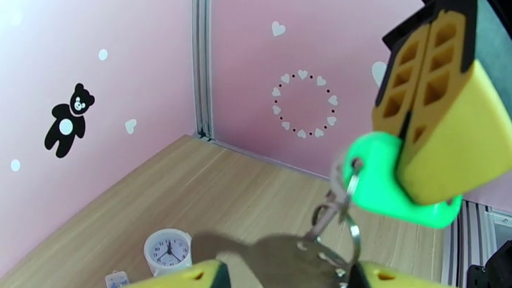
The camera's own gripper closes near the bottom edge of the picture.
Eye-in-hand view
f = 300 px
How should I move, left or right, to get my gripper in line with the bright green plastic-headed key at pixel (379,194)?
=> right
